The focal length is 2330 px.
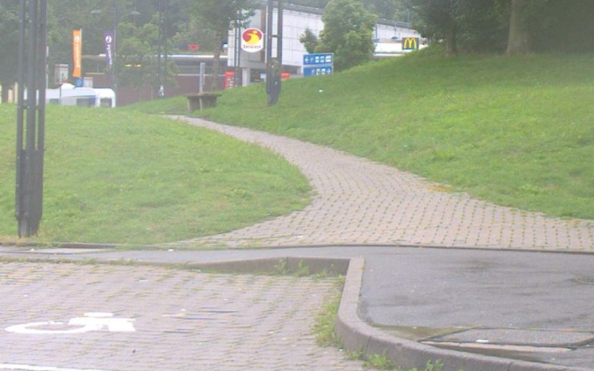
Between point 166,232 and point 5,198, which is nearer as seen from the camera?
point 166,232

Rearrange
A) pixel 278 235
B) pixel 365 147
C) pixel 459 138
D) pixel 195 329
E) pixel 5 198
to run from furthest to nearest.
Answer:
pixel 365 147 > pixel 459 138 > pixel 5 198 > pixel 278 235 > pixel 195 329

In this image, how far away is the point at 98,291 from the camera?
59.5 ft

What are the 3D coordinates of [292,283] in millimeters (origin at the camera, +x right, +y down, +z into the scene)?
(-40, 779, 18728)

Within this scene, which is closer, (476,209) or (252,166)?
(476,209)

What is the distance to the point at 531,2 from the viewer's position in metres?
50.3

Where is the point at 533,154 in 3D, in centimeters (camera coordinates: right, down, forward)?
(298, -40, 2940)

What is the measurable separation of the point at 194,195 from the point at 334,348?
10999mm

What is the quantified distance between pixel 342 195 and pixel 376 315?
11043mm

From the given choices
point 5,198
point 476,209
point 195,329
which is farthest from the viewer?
point 5,198

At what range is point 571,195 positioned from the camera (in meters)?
25.2

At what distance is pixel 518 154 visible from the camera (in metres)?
29.6

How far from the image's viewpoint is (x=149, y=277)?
19341 mm

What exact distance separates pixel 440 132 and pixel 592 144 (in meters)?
5.19

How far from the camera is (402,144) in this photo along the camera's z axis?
113 feet

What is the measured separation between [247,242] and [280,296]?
14.6 ft

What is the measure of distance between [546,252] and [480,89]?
20.1 metres

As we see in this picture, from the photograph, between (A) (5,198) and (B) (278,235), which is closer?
(B) (278,235)

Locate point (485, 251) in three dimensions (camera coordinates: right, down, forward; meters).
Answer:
(1.61, 0.57, 20.04)

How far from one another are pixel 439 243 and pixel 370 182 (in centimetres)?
716

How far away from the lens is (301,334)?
1521cm

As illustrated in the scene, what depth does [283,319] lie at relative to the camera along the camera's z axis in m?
16.1

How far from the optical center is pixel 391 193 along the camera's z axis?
26143mm
